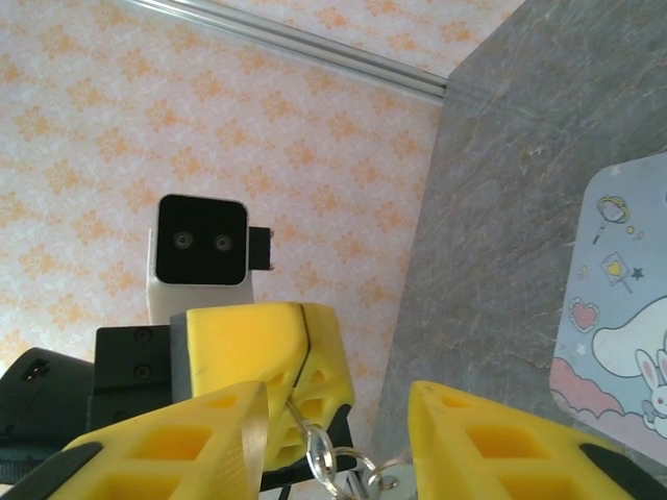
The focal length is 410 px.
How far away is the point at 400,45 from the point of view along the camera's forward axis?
0.69 m

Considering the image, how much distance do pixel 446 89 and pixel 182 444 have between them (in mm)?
737

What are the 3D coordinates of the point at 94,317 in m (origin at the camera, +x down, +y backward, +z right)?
(0.117, -0.671, -0.404)

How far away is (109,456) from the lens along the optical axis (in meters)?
0.06

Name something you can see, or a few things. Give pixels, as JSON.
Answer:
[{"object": "key ring", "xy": [331, 457]}]

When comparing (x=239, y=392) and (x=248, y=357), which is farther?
(x=248, y=357)

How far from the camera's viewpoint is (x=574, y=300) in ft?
0.70

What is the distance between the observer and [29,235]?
661mm

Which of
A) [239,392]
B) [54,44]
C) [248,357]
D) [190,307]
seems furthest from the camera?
[54,44]

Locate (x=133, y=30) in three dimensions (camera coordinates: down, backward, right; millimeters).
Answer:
(-372, -694, -351)

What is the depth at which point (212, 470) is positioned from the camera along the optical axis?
5.8 cm

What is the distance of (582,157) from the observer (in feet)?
1.11

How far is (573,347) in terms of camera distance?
20.7cm

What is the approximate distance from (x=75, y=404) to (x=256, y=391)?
0.17m

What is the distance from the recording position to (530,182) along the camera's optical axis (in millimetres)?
402

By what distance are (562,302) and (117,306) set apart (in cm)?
65.5

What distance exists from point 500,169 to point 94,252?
0.64 metres

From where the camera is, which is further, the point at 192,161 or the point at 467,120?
the point at 192,161
